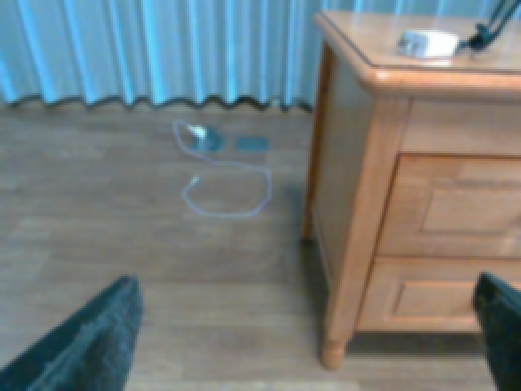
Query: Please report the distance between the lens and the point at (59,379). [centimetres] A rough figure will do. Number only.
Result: 7
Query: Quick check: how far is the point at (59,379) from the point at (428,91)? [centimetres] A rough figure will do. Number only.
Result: 40
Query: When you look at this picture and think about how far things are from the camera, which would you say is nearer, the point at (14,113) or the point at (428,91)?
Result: point at (428,91)
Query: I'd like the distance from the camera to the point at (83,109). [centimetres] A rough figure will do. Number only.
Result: 164
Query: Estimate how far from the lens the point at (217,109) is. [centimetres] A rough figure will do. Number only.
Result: 171
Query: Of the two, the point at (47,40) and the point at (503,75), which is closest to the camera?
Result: point at (503,75)
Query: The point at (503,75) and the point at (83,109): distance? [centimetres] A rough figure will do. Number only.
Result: 158
